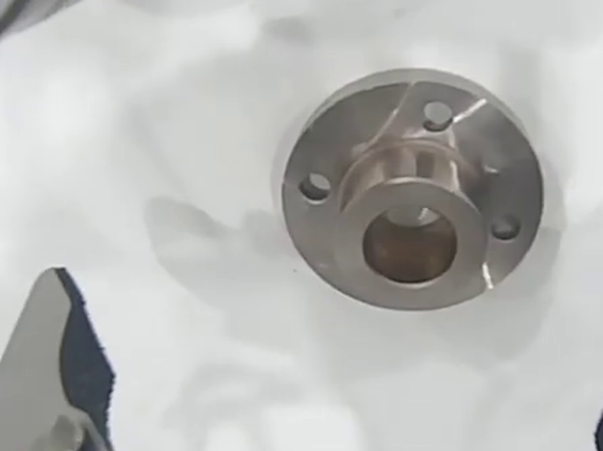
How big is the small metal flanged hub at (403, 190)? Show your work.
Actual span: about 5.5 cm
Edges: (282, 190), (543, 190)
Span in the image = 543 - 282 = 261 px
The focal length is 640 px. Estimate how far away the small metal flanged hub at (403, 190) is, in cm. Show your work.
Depth = focal length * actual span / span in the image = 640 * 5.5 / 261 = 13.5 cm
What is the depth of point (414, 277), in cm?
13.7
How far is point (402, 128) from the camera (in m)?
0.131
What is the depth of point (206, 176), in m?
0.147
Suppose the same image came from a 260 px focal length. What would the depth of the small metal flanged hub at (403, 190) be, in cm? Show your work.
Depth = focal length * actual span / span in the image = 260 * 5.5 / 261 = 5.5 cm
